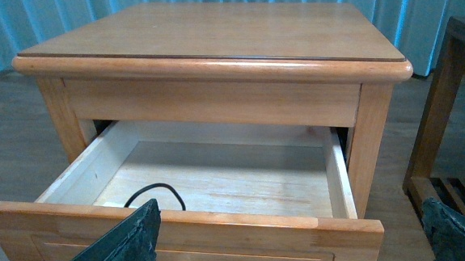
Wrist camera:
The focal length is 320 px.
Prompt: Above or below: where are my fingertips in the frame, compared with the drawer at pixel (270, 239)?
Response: above

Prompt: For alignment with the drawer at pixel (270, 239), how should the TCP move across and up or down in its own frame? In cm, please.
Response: 0.1 centimeters right and 15.0 centimeters down

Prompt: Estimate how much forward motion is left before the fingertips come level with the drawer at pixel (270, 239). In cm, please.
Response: 12.1 centimeters

